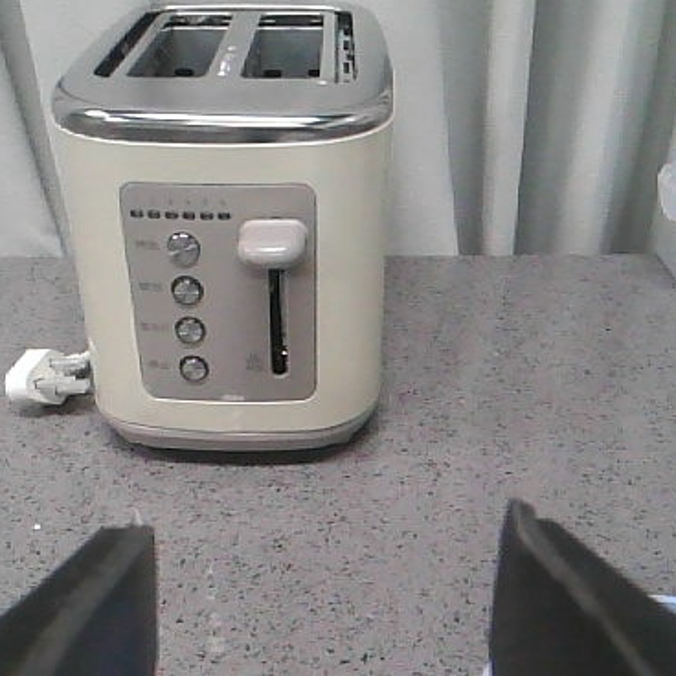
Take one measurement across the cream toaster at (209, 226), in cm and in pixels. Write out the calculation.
Actual size: about 14.0 cm
Edge pixels: (70, 226), (384, 226)
Apparent size = 384 - 70 = 314 px
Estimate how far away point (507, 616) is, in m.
0.111
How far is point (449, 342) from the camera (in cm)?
56.7
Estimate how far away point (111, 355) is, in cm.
43.0
